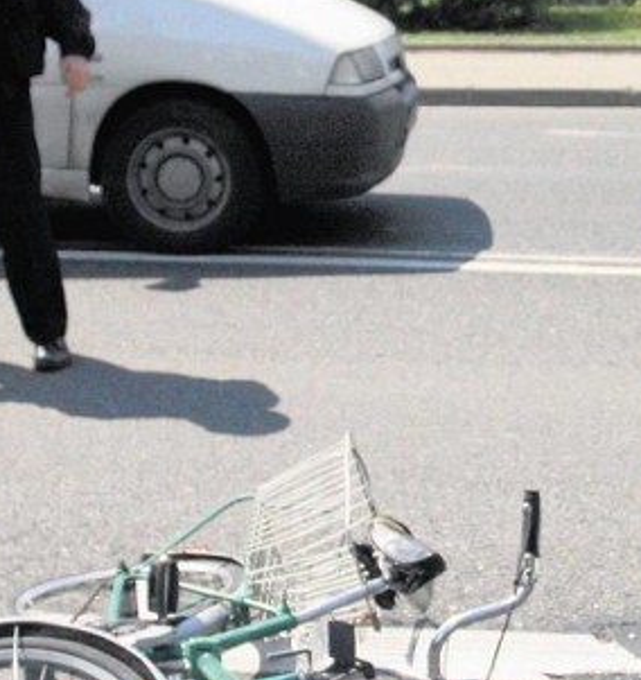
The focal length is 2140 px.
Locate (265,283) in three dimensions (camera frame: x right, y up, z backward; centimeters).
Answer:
(-21, 22, -833)

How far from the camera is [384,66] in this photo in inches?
363

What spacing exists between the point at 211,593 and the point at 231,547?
3.49ft

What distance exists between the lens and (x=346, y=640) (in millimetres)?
3797

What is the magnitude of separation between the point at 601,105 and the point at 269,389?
9040mm

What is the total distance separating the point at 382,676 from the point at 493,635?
1.67 ft

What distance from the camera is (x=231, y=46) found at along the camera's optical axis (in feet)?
29.1

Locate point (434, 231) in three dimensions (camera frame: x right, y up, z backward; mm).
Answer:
(500, 475, -9370)

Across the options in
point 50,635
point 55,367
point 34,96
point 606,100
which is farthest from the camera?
point 606,100

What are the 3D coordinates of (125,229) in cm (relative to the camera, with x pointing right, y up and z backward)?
(-82, 47, -904)

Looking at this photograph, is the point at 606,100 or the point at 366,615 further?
the point at 606,100

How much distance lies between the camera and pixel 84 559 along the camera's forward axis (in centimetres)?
517

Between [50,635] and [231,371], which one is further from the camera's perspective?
[231,371]

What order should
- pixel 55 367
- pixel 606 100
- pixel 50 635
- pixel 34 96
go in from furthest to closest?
pixel 606 100
pixel 34 96
pixel 55 367
pixel 50 635

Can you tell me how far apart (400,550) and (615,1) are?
83.0 feet

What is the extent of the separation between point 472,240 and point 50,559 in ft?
14.0

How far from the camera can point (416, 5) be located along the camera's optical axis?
2111 centimetres

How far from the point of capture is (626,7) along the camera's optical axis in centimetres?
2467

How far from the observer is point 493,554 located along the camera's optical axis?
5178 millimetres

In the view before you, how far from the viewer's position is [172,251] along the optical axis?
896cm

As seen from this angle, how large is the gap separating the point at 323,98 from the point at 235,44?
0.43 metres

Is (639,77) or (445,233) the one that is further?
(639,77)

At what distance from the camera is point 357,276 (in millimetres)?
8402
